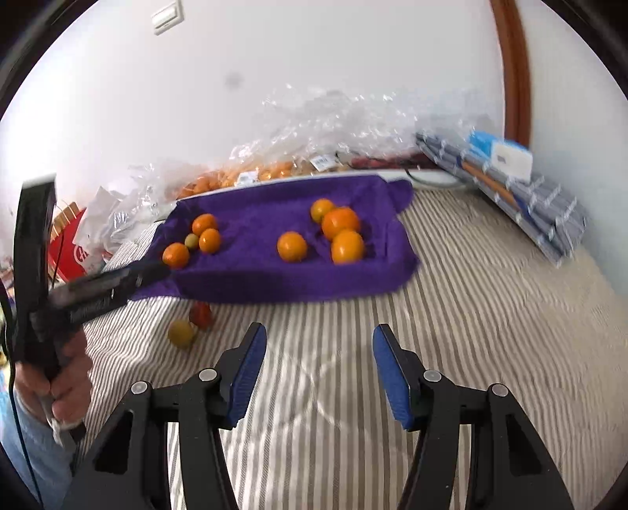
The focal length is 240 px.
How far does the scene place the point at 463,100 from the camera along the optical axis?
37.5 centimetres

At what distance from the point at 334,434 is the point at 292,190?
33.6cm

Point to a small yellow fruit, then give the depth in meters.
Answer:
[181, 334], 0.198 meters

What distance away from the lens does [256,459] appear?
124 mm

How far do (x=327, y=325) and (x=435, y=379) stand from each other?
0.14 m

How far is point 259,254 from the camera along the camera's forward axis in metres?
0.29

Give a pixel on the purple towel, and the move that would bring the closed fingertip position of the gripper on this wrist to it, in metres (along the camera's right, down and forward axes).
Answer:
(251, 283), offset (-0.064, -0.021, 0.093)

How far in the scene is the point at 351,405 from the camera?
148 millimetres

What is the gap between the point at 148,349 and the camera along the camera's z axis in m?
0.20

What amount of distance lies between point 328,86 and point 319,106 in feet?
0.18

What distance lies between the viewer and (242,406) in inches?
2.80

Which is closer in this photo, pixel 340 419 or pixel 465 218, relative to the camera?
pixel 340 419

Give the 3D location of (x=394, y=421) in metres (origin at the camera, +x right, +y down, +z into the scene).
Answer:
(0.051, 0.104, 0.134)

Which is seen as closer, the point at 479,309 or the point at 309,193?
the point at 479,309

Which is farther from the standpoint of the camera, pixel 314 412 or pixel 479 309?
pixel 479 309

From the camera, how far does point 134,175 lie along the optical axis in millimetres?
343

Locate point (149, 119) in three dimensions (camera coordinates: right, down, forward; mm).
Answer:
(-445, -388, 429)

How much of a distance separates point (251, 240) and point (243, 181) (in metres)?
0.20

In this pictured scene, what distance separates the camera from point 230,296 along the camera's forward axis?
0.772ft
